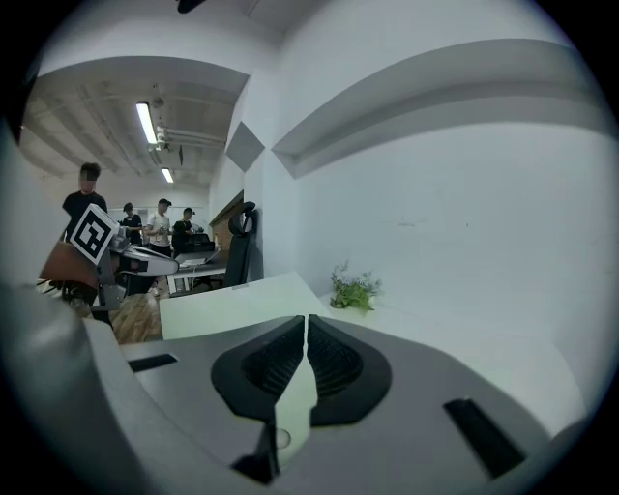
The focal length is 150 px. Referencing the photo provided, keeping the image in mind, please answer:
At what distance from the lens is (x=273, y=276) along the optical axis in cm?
76.6

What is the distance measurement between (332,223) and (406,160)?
1.213ft

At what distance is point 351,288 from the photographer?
1.501 feet

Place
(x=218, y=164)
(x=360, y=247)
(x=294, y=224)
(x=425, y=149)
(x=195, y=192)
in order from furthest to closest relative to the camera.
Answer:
(x=195, y=192) → (x=218, y=164) → (x=294, y=224) → (x=360, y=247) → (x=425, y=149)

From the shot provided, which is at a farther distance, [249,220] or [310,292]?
[249,220]

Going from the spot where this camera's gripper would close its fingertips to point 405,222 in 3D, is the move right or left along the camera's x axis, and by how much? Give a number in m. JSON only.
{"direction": "right", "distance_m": 0.300}

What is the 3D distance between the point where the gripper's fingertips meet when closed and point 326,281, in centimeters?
57.6

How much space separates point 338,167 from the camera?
57.7 cm

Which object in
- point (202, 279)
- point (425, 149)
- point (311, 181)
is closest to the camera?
point (425, 149)

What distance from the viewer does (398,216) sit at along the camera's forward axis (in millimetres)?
413

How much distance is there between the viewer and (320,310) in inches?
13.39

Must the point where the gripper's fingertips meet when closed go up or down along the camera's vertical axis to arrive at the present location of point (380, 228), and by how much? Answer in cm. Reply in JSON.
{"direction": "up", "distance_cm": 11.0}

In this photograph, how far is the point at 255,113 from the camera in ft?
2.030

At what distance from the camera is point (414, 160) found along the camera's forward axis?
13.90 inches

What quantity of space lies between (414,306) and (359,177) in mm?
490

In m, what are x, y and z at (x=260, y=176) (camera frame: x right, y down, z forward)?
(-0.271, -0.377, 0.730)

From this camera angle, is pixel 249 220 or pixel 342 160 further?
pixel 249 220

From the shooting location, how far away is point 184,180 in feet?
12.830

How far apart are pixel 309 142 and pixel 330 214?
402 millimetres

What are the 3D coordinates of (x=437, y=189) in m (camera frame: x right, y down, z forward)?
(0.357, -0.159, 0.317)

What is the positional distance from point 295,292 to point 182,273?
110.3 cm

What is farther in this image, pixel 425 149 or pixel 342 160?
pixel 342 160

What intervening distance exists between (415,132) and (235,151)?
100.0cm

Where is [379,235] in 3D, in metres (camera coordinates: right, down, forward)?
(0.236, -0.034, 0.467)

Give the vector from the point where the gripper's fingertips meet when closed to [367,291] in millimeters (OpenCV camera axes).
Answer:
(200, 104, 358)

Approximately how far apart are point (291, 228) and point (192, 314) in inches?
26.30

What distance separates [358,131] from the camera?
481 millimetres
